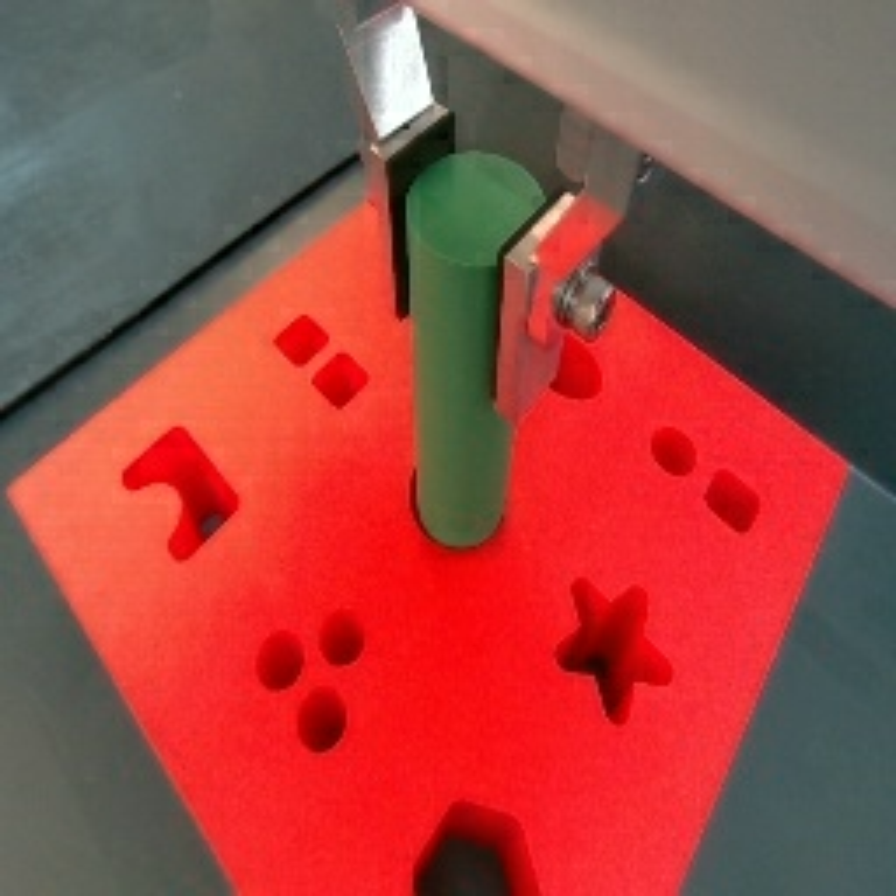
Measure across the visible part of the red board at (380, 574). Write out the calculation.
Physical size ≈ 24.9 cm
Edges: (61, 445), (745, 722)
Apparent size = √((745 − 61)² + (722 − 445)²) = 738 px
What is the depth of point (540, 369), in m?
0.132
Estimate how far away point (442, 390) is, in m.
0.142
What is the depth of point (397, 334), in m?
0.236
